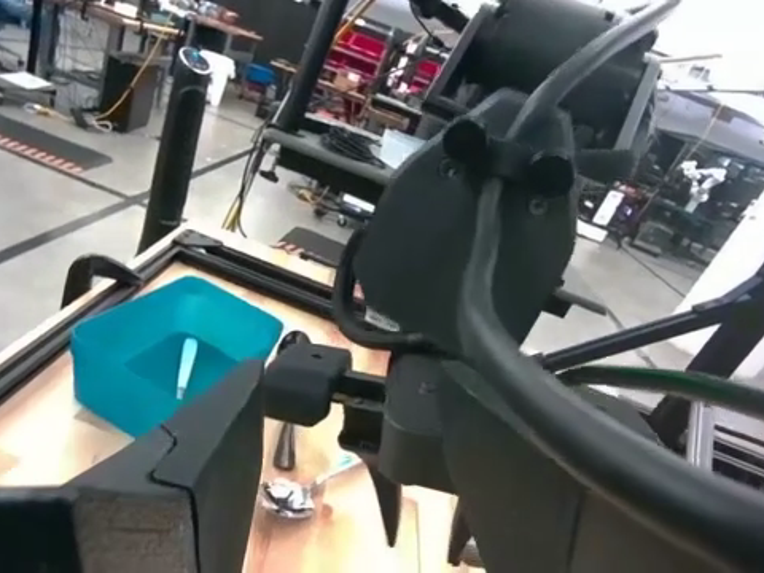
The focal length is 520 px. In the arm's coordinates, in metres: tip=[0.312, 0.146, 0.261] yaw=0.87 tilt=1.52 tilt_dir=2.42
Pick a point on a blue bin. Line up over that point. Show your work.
Blue bin: pixel (129, 341)
Where the gripper would land: below the image
Error right in the image ≈ -0.121 m
Error up in the image ≈ 0.352 m
Image right, in the arm's axes = (cos(yaw), sin(yaw)) = (cos(0.87), sin(0.87)) = (0.645, 0.764)
Image up, in the arm's axes = (-sin(yaw), cos(yaw)) = (-0.764, 0.645)
Move = error right × image right + error up × image up = -0.121 × (0.645, 0.764) + 0.352 × (-0.764, 0.645) = (-0.347, 0.135) m
New position = tip + move = (0.312, 0.146) + (-0.347, 0.135) = (-0.035, 0.281) m
Distance to move = √((-0.347)² + 0.135²) = 0.372 m
Lined up before moving (within 0.02 m)? 0.372 ≥ 0.02, so no
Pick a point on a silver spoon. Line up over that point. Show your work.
Silver spoon: pixel (285, 495)
Where the gripper would land: below the image
Error right in the image ≈ 0.048 m
Error up in the image ≈ 0.217 m
Image right, in the arm's axes = (cos(yaw), sin(yaw)) = (cos(0.87), sin(0.87)) = (0.645, 0.764)
Image up, in the arm's axes = (-sin(yaw), cos(yaw)) = (-0.764, 0.645)
Move = error right × image right + error up × image up = 0.048 × (0.645, 0.764) + 0.217 × (-0.764, 0.645) = (-0.135, 0.177) m
New position = tip + move = (0.312, 0.146) + (-0.135, 0.177) = (0.177, 0.323) m
Distance to move = √((-0.135)² + 0.177²) = 0.223 m
Lined up before moving (within 0.02 m)? 0.223 ≥ 0.02, so no
